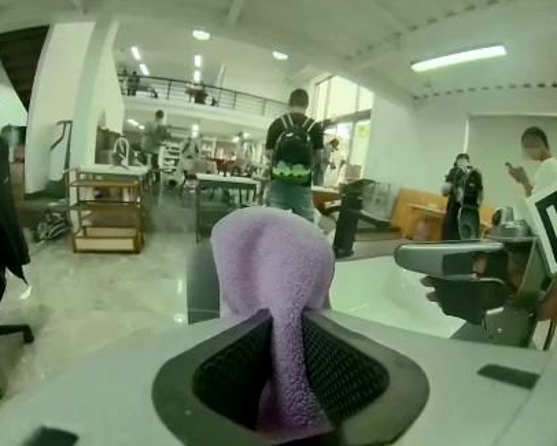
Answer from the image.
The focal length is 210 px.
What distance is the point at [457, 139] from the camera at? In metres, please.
2.915

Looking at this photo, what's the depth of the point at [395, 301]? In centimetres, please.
56.2

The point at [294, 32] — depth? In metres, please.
2.198

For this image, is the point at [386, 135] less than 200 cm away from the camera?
No

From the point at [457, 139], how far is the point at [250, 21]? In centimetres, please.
394.4

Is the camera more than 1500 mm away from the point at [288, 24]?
Yes

